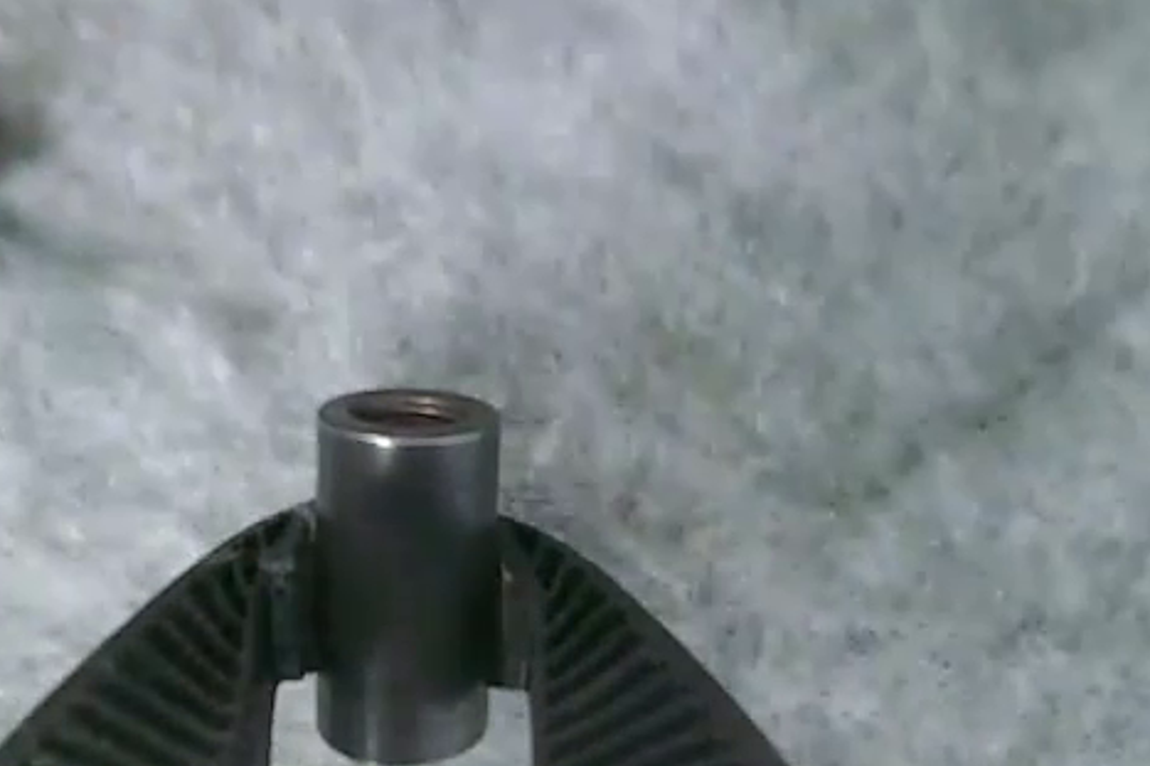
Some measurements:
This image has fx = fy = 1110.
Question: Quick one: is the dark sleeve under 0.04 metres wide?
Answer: Yes

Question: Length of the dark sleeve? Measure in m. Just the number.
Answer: 0.038

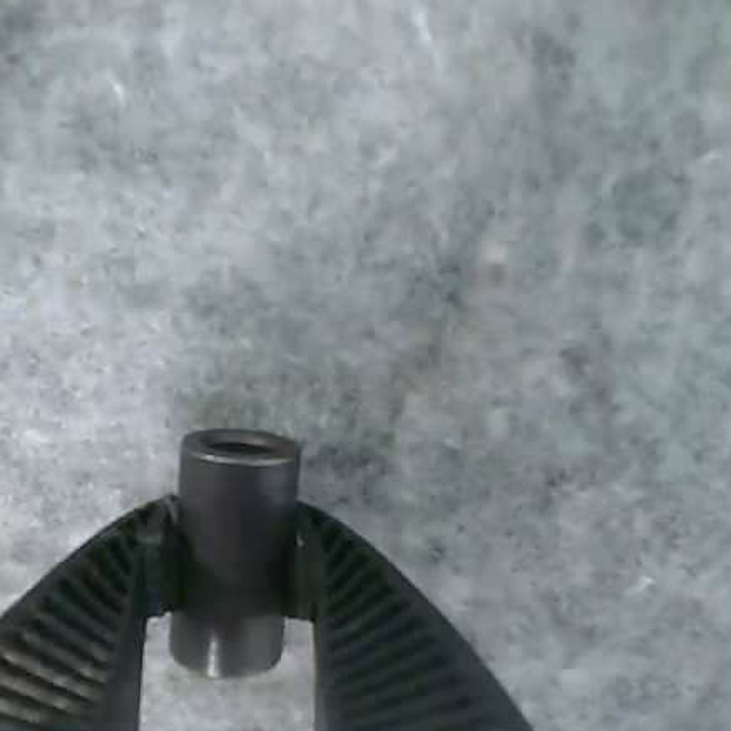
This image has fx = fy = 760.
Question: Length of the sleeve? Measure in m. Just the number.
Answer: 0.039

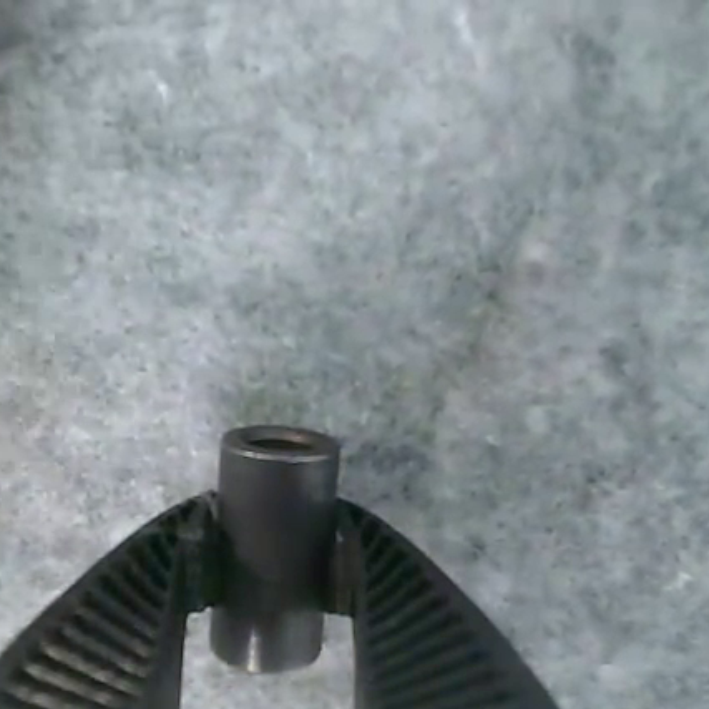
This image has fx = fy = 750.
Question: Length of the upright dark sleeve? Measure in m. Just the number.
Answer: 0.039

